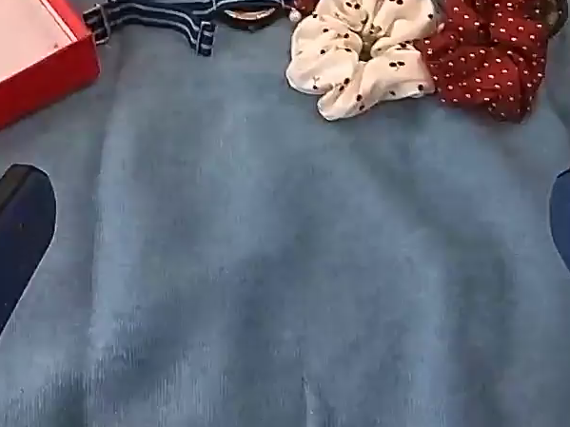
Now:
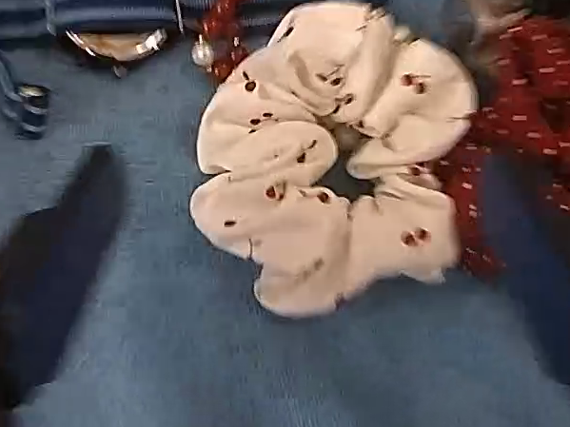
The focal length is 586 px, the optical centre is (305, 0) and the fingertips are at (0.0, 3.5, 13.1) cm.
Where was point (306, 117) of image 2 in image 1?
[345, 29]
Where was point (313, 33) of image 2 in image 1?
out of view
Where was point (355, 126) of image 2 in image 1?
[372, 30]
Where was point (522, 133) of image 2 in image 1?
[471, 25]
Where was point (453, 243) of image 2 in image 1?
[423, 72]
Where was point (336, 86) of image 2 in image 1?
[357, 9]
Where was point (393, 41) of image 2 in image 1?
out of view
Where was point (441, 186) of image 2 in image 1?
[416, 50]
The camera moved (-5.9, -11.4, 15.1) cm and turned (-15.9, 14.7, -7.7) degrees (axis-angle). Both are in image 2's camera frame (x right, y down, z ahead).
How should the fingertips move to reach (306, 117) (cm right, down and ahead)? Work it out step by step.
Match in image 1: (345, 29)
Lens distortion: small
Corrected for the turn = (345, 29) rotated by (15.9, -14.7, 7.7) degrees = (199, -142)
Shift in y = -142 - 117 = -259 px
Pixels from centre = -142 - 0 = -142 px
Depth = (focal length * move down - pixels from centre * move ahead) / shift = (586 * (-11.4) - (-142) * 15.1) / (-259) = (-6680.4 - (-2144.2)) / (-259) = -4536.2 / (-259) = 17.5 cm
Right of the camera = (x - centre x) * depth / focal length = (306 - 305) * 17.5 / 586 = 0.0 cm
Down from the camera = (y - centre y) * depth / focal length = (117 - 0) * 17.5 / 586 = 3.5 cm
Offset = (right, down, depth) - fingertips = (0.0, 3.5, 17.5) - (0.0, 3.5, 13.1) = (0.0, 0.0, 4.4) cm
Between the fingers? no
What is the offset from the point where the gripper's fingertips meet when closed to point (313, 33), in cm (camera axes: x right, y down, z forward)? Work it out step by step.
Match in image 1: out of view, so can't triangulate
Estimated depth ≈ 16.9 cm
Right of the camera = (x - centre x) * depth / focal length = (313 - 305) * 16.9 / 586 = 0.2 cm
Down from the camera = (y - centre y) * depth / focal length = (33 - 0) * 16.9 / 586 = 1.0 cm
Offset = (right, down, depth) - fingertips = (0.2, 1.0, 16.9) - (0.0, 3.5, 13.1) = (0.2, -2.5, 3.8) cm
Between the fingers? no
